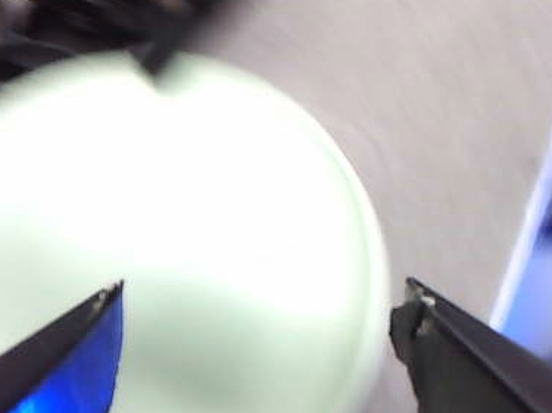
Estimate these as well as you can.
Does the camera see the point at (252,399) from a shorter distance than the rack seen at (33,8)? Yes.
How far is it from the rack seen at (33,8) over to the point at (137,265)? 25.6 centimeters.
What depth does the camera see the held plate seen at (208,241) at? 29.1 centimeters.
